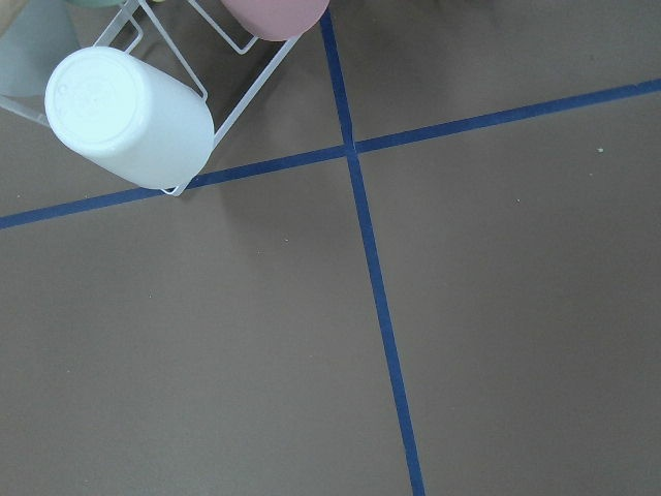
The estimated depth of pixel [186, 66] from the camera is 16 in.
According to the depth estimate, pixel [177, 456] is 16 in from the camera.
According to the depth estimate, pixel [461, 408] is 16 in from the camera.
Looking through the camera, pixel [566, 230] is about 15 in away.
